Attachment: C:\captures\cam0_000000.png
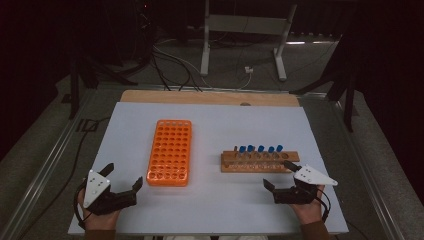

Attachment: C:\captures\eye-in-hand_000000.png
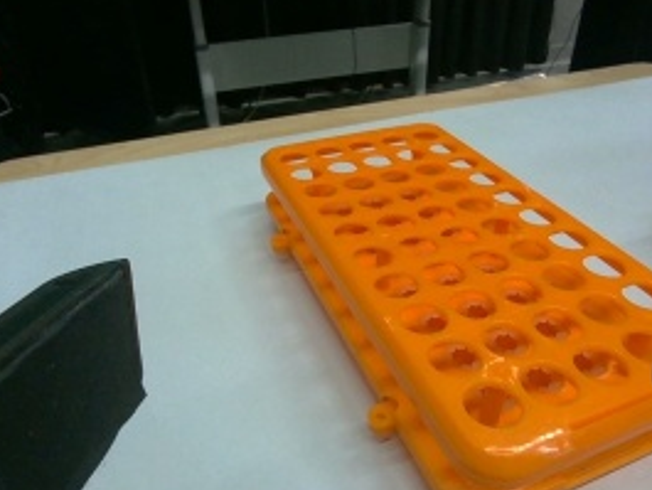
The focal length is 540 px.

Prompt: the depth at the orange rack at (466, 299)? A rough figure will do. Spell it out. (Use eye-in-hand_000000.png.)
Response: twenty-two centimetres

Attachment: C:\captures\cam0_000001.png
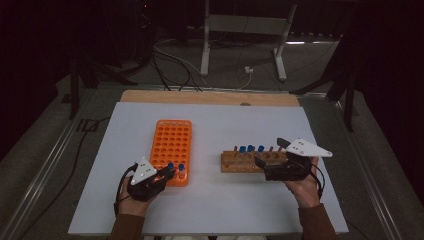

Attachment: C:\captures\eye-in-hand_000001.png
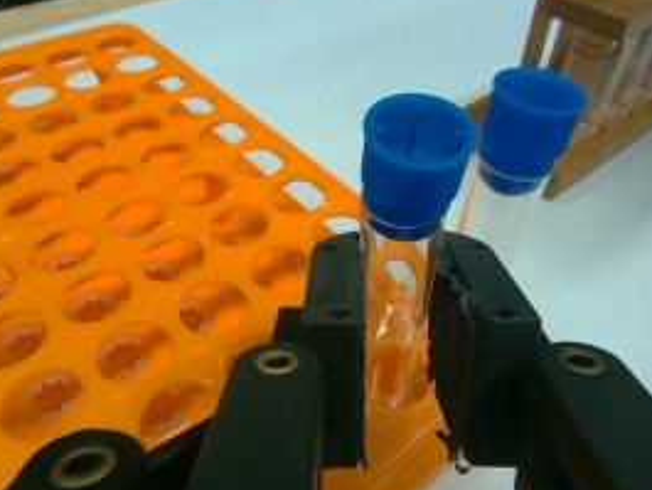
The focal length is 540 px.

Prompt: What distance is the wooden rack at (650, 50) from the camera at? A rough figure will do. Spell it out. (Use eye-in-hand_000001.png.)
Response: twenty-six centimetres

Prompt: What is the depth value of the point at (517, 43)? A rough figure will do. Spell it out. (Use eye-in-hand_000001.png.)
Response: thirty-seven centimetres

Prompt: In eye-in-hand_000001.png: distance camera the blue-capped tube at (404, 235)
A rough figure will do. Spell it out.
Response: eight centimetres

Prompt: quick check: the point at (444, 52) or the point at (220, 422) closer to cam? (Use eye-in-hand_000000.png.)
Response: the point at (220, 422)

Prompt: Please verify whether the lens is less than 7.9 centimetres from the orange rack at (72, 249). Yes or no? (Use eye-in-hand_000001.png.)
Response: no

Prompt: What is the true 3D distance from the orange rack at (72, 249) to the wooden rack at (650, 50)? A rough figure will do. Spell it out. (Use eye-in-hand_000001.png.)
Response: twenty-seven centimetres

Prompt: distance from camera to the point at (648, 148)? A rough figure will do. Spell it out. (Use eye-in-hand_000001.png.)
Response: twenty-eight centimetres

